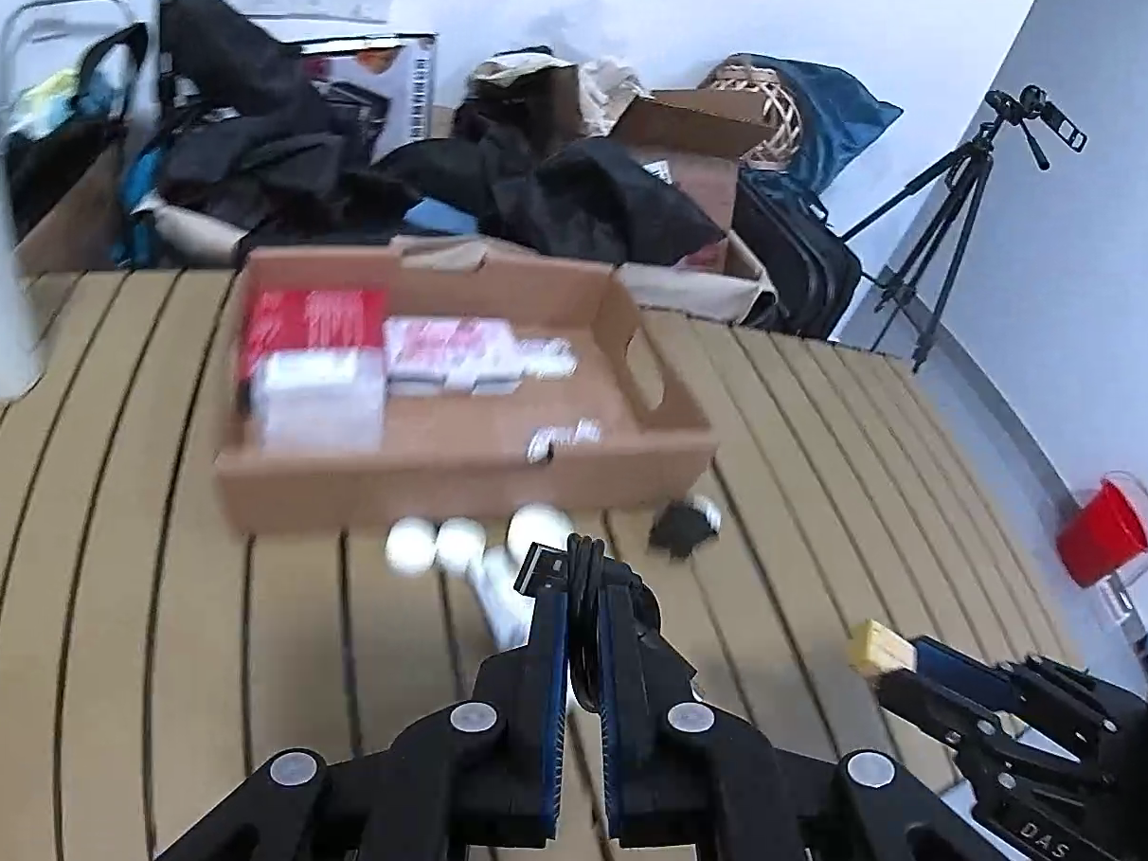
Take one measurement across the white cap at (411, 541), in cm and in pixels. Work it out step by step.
True size ≈ 3.4 cm
Endpoints: (411, 517), (411, 575)
Size in pixels = 575 - 517 = 58 px
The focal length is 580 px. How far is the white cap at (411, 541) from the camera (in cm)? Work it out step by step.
Distance = focal length · true size / size in pixels = 580 · 3.4 / 58 = 34.0 cm
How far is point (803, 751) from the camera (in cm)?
32.2
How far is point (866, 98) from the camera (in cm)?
81.7
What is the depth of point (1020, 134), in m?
1.592
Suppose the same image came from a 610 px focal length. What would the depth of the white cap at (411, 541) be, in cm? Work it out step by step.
Distance = focal length · true size / size in pixels = 610 · 3.4 / 58 = 35.8 cm
